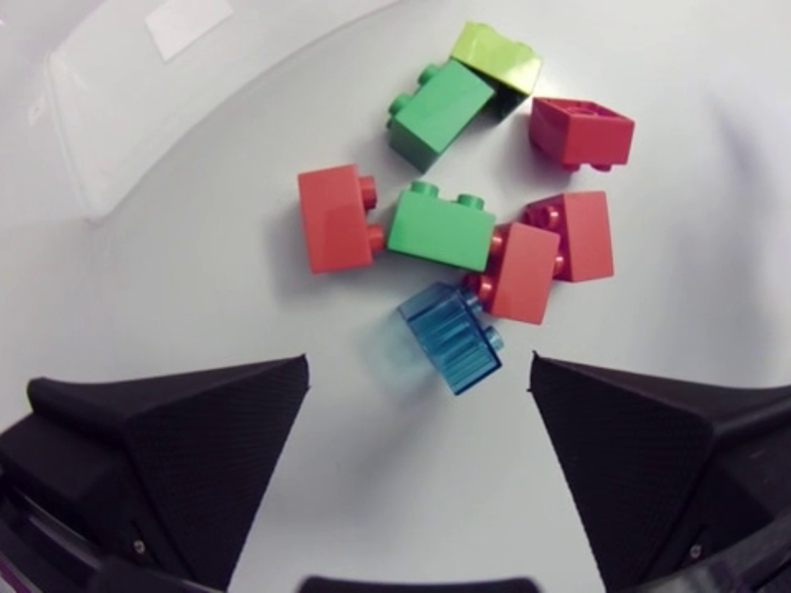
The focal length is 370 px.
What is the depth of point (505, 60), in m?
0.115
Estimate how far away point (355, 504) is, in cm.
14.8
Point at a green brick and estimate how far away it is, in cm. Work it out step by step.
Pixel: (439, 229)
Opposite edges: (395, 213), (489, 236)
Span in pixels = √((489 − 395)² + (236 − 213)²) = 97 px
Actual span ≈ 3.1 cm
Depth = focal length × actual span / span in pixels = 370 × 3.1 / 97 = 11.8 cm
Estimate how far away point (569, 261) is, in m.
0.123
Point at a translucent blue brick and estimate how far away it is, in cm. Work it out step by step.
Pixel: (460, 345)
Opposite edges: (425, 352), (476, 319)
Span in pixels = √((476 − 425)² + (352 − 319)²) = 61 px
Actual span ≈ 2.0 cm
Depth = focal length × actual span / span in pixels = 370 × 2.0 / 61 = 12.1 cm
